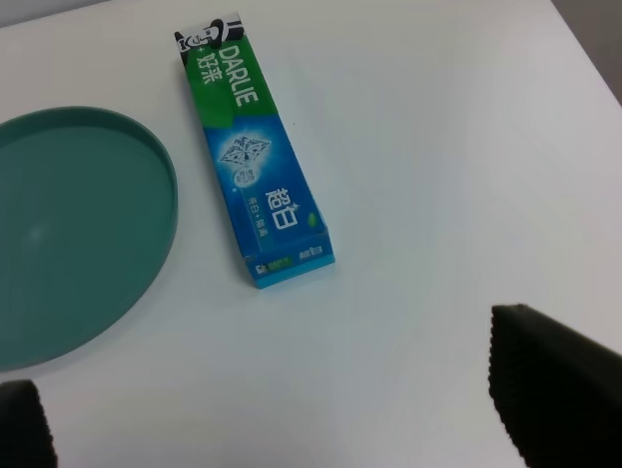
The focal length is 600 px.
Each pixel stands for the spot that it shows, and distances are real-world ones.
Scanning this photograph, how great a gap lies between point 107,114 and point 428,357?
29.7cm

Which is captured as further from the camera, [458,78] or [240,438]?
[458,78]

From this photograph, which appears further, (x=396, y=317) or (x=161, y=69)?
(x=161, y=69)

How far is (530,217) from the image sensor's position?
0.371 metres

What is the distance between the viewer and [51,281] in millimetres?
381

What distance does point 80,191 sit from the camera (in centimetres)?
42.6

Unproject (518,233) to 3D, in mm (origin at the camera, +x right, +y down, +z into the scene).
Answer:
(125, 0, 365)

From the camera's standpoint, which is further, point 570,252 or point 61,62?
point 61,62

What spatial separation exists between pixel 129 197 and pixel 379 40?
24.4 centimetres

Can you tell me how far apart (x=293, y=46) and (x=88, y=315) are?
0.928 feet

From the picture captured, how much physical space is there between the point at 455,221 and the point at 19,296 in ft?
0.902

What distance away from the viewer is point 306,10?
0.545 m

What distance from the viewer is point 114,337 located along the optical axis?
13.80 inches

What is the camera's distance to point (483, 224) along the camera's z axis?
0.372 meters

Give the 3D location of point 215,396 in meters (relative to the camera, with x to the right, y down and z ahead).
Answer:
(-0.051, 0.086, 0.320)

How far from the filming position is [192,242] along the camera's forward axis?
390 mm

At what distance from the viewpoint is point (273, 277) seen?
354mm

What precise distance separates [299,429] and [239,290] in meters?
0.094

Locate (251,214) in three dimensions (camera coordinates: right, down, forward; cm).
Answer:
(-3.5, -1.1, 35.3)

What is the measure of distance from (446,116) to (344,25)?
0.146 meters

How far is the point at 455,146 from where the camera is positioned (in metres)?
0.417
